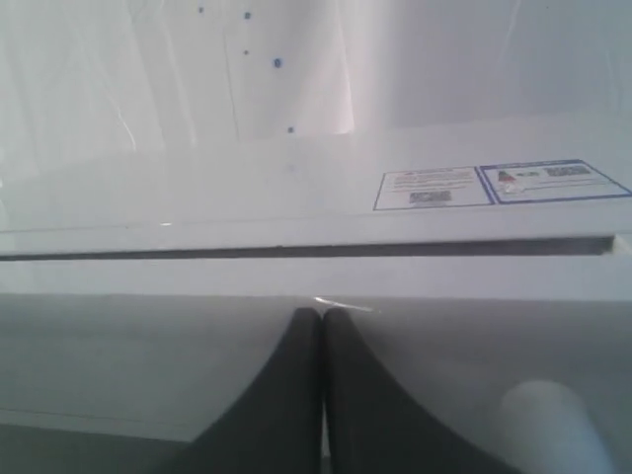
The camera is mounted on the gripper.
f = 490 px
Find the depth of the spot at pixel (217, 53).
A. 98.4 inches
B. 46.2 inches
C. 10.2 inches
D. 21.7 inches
D
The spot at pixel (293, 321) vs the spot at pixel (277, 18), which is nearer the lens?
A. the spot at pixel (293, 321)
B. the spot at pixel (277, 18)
A
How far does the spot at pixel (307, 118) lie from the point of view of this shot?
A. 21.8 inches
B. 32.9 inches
A
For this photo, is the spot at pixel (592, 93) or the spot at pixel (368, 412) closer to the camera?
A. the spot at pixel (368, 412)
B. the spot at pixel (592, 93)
A
